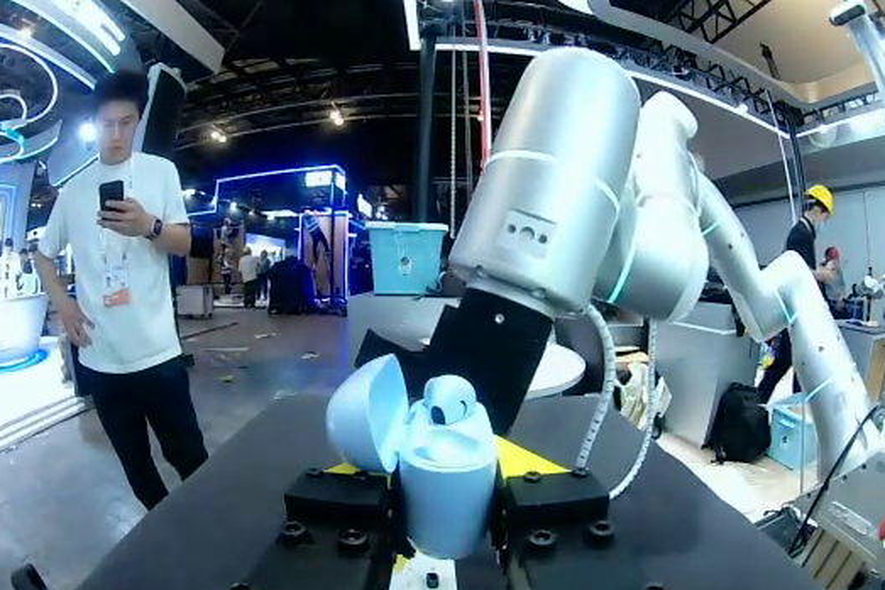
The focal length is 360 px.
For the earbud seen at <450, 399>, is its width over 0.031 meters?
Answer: no
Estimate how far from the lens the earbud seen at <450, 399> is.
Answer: 97 millimeters
